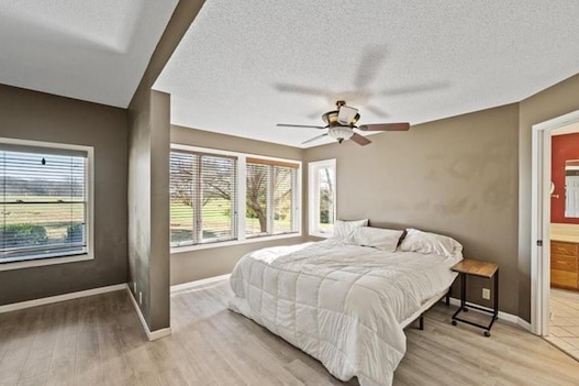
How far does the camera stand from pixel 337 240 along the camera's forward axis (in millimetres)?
4211

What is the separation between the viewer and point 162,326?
9.01 ft

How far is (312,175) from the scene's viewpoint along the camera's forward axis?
5619 mm

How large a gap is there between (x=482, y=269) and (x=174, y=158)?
4.45 m

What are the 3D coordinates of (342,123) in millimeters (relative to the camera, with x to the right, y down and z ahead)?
(589, -739, 2727)

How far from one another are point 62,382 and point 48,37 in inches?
110

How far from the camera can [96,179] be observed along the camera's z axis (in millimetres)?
3995

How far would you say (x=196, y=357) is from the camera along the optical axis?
7.68 feet

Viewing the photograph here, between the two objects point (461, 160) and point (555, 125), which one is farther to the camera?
point (461, 160)

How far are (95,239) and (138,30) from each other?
309 centimetres

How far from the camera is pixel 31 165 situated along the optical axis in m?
3.63

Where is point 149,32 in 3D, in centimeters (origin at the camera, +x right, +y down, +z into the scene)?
(-112, -131, 225)

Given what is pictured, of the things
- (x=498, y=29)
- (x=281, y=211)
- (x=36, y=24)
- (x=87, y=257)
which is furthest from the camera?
(x=281, y=211)

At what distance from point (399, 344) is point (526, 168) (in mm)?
2437

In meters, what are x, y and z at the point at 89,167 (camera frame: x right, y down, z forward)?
(-2.84, -0.35, 3.98)

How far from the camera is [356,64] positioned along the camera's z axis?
216 cm

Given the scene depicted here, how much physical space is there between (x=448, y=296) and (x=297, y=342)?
231cm

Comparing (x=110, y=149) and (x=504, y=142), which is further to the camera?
(x=110, y=149)

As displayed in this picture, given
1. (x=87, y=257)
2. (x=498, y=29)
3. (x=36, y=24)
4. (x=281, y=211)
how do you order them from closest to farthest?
1. (x=498, y=29)
2. (x=36, y=24)
3. (x=87, y=257)
4. (x=281, y=211)

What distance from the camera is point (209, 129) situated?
437cm

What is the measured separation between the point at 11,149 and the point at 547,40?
5.59 metres

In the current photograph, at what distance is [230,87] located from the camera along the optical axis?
9.01ft
